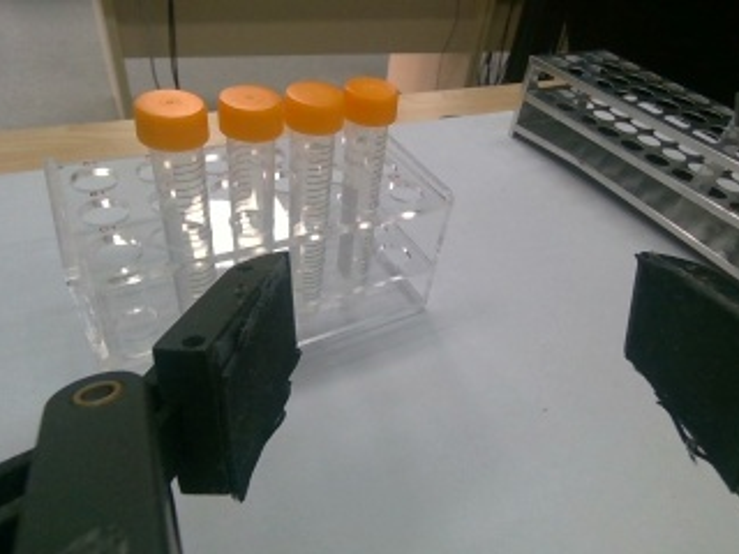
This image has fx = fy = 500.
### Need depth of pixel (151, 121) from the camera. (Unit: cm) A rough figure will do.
15 cm

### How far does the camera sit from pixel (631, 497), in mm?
202 mm

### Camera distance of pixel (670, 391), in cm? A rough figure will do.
9 cm

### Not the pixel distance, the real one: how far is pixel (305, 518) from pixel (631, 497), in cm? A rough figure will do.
13 cm

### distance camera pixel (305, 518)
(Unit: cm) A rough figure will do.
19 cm

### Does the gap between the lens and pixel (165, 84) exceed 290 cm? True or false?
false

